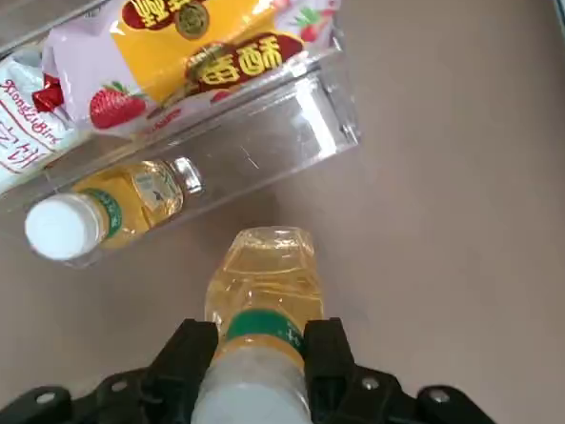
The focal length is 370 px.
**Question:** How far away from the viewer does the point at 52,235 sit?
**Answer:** 22.6 cm

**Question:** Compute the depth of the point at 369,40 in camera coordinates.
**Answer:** 35.9 cm

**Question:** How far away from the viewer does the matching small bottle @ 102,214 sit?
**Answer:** 24.7 cm

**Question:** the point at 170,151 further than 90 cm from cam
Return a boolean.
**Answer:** false

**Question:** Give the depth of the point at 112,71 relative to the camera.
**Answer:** 19.2 cm

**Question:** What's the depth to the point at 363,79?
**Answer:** 36.5 cm

